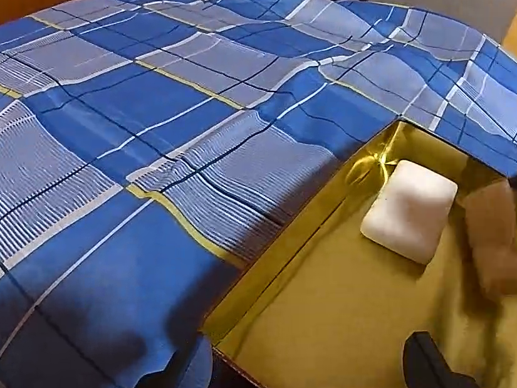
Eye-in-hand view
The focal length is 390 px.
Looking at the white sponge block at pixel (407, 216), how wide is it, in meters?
0.056 m
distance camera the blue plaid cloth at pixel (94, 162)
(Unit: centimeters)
26.2 cm
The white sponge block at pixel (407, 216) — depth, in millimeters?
279 mm
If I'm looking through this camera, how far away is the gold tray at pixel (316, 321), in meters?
0.220 m
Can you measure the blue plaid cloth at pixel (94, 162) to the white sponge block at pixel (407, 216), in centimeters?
24.3 cm
